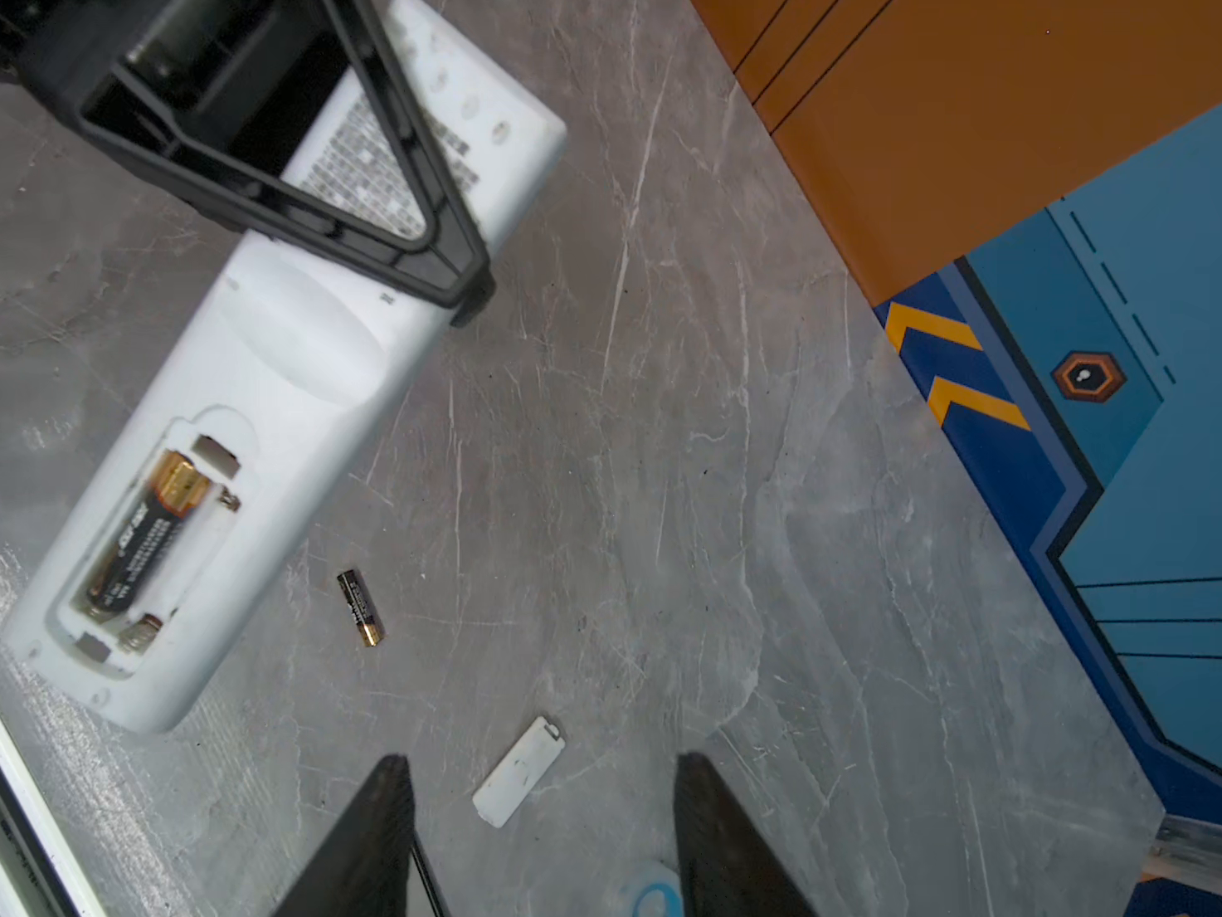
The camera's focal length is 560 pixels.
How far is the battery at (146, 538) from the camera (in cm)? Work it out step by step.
Real size: about 4.6 cm
Opposite edges: (100, 619), (191, 462)
Size in pixels = sqrt((191 - 100)^2 + (619 - 462)^2) = 181 px
Depth = focal length * real size / size in pixels = 560 * 4.6 / 181 = 14.2 cm
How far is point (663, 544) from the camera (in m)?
0.416
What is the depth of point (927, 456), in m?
0.542
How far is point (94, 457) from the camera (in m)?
0.305
